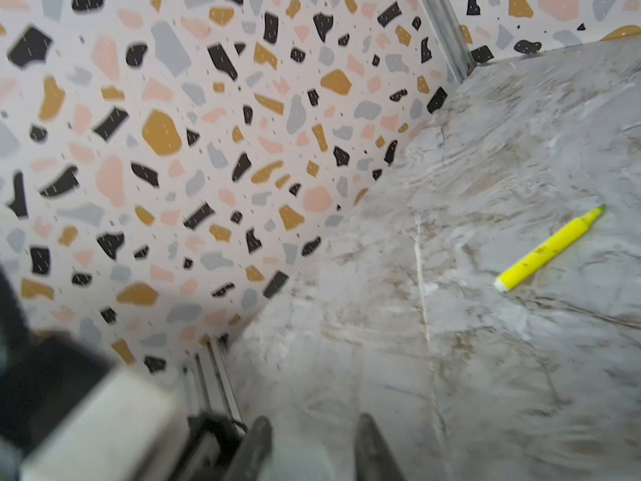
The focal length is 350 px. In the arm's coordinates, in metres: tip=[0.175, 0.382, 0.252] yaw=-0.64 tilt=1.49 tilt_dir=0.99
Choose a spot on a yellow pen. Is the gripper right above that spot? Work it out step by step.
Yellow pen: pixel (577, 227)
Where the gripper would land: below the picture
Error right in the picture ≈ 0.159 m
Error up in the picture ≈ 0.232 m
Picture right, in the arm's axes = (cos(yaw), sin(yaw)) = (cos(-0.64), sin(-0.64)) = (0.802, -0.597)
Picture up, in the arm's axes = (-sin(yaw), cos(yaw)) = (0.597, 0.802)
Move = error right · picture right + error up · picture up = 0.159 · (0.802, -0.597) + 0.232 · (0.597, 0.802) = (0.266, 0.091) m
Goal = tip + move = (0.175, 0.382) + (0.266, 0.091) = (0.441, 0.473) m
Distance to move = √(0.266² + 0.091²) = 0.281 m
Lined up (within 0.02 m)? 0.281 ≥ 0.02, so no
